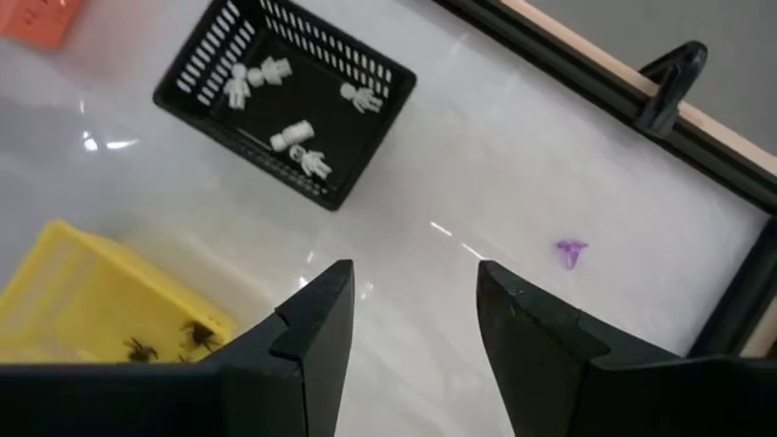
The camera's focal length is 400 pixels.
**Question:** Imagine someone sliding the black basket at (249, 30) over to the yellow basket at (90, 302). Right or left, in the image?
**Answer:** left

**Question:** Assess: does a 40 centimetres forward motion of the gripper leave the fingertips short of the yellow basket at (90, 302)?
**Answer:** No.

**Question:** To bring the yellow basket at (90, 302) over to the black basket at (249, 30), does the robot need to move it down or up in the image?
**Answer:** up

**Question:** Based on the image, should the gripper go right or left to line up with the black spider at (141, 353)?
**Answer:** left

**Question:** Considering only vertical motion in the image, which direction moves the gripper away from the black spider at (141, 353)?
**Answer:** up

